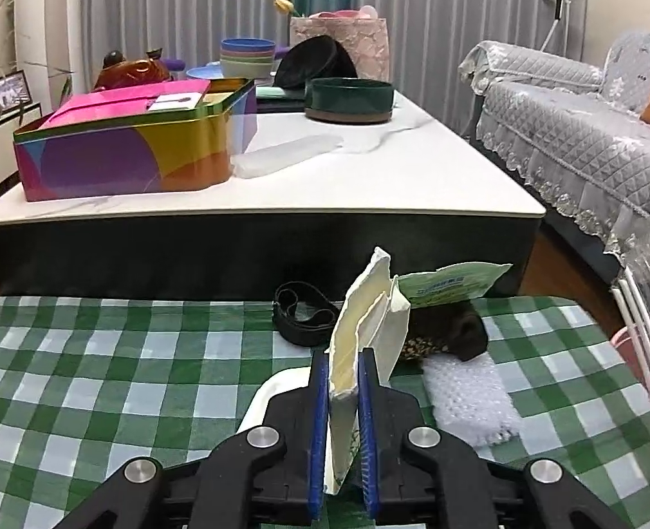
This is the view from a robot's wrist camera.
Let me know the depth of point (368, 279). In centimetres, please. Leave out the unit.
15.1
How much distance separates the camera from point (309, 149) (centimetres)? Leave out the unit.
41.9
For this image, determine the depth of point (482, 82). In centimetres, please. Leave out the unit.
147.3
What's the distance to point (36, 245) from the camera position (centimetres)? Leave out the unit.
32.2
